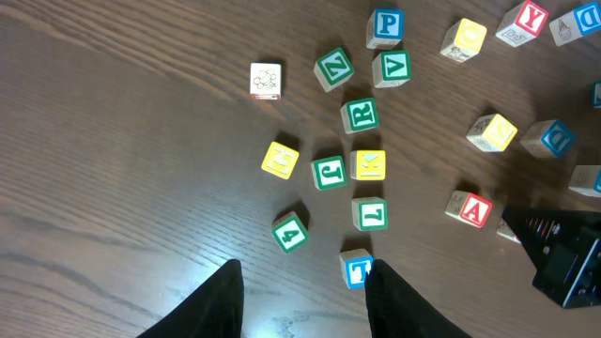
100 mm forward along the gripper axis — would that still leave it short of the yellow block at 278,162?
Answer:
yes
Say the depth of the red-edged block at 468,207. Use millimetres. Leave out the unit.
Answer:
322
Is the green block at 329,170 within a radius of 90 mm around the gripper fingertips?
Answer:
no
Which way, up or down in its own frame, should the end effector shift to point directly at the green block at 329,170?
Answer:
down
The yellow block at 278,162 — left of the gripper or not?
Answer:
yes
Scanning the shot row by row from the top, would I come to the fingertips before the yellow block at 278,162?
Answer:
no
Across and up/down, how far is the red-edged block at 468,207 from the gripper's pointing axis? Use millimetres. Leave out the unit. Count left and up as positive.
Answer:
-176, -105
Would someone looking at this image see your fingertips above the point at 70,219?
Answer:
no
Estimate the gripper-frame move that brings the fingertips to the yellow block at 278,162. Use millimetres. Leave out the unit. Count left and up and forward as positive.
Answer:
24, -57, 207
